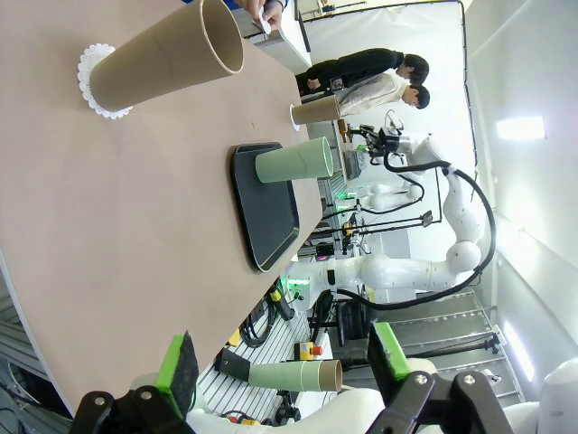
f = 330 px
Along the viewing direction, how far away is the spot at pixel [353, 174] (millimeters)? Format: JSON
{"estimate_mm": 2601}

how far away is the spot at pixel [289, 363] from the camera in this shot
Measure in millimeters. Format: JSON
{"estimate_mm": 813}

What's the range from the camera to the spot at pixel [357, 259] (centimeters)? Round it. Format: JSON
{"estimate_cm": 117}

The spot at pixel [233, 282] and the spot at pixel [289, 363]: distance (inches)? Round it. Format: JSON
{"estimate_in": 15}

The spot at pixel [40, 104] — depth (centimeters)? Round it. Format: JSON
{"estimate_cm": 23}

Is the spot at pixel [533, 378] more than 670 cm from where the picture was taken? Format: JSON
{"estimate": false}

